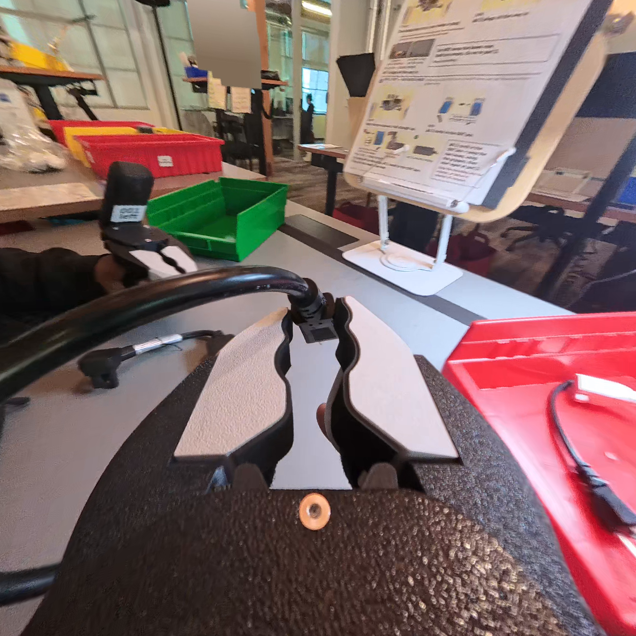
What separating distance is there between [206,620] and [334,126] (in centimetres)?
596.1

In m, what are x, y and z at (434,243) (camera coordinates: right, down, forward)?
(0.802, -0.509, 1.833)

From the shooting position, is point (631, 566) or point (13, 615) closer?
point (13, 615)

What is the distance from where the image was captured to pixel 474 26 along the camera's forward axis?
0.394 meters

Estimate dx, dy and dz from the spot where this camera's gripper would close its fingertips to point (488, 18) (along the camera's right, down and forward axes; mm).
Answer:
(245, -423, 240)

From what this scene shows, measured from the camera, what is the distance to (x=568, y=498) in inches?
9.49

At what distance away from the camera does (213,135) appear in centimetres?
462.2

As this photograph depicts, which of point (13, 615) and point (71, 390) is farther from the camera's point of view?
point (71, 390)

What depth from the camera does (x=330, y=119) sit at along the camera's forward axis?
4765mm

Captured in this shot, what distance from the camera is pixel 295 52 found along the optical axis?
188.18 inches

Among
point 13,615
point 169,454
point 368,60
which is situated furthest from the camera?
point 368,60

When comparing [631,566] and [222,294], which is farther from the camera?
[631,566]

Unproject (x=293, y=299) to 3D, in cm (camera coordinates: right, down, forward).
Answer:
(-1.0, -0.8, 11.0)

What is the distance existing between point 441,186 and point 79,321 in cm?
50.3

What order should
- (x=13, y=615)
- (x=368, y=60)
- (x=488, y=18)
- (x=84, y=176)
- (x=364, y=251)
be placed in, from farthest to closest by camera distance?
1. (x=368, y=60)
2. (x=84, y=176)
3. (x=364, y=251)
4. (x=488, y=18)
5. (x=13, y=615)

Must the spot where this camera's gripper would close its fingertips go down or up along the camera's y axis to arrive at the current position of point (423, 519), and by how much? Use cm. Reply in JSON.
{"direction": "down", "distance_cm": 4.4}

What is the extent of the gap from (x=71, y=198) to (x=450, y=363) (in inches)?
37.40

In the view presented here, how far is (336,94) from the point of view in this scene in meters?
4.551

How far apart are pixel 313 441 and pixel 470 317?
34.4cm

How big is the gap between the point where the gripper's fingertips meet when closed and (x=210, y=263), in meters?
0.491

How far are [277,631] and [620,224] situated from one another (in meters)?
1.765

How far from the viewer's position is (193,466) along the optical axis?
60 millimetres

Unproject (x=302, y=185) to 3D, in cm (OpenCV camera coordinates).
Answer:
(-24.7, -207.7, 418.8)

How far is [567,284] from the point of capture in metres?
2.042

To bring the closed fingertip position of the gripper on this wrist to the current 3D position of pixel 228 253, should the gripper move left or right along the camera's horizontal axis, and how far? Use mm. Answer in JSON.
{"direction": "left", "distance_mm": 189}

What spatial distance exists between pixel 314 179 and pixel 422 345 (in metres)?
4.795

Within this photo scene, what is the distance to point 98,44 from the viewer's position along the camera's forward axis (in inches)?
192.25
